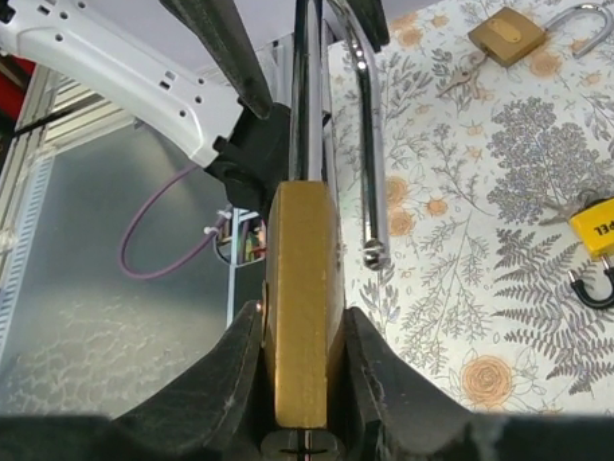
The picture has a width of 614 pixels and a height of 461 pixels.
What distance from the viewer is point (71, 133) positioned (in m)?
0.926

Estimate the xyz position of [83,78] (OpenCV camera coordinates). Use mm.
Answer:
(-180, -122, 470)

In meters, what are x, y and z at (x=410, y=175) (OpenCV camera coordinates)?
(0.105, -0.056, 0.590)

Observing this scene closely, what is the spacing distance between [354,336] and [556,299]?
0.399m

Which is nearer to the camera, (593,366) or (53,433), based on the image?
(53,433)

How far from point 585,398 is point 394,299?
0.576 feet

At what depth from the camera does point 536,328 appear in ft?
1.504

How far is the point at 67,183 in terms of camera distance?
858mm

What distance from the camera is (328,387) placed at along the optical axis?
0.311ft

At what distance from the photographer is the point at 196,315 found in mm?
616

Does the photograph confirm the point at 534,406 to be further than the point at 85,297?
No

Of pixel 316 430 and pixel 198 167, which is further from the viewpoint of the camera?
pixel 198 167

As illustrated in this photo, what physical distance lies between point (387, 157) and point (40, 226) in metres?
0.518

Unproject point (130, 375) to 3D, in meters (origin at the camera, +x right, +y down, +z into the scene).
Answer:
(-0.187, 0.154, 0.614)

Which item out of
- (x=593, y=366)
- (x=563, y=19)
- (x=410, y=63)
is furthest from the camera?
(x=410, y=63)

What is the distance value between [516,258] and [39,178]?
725 millimetres

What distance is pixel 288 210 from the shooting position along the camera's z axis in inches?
4.18

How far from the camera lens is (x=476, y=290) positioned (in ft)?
1.631

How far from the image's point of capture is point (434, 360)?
482 millimetres

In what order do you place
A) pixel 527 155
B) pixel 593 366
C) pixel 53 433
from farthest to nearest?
pixel 527 155 > pixel 593 366 > pixel 53 433

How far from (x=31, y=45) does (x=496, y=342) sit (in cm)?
43.2

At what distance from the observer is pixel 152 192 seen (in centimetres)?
75.7

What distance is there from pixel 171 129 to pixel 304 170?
0.401 meters
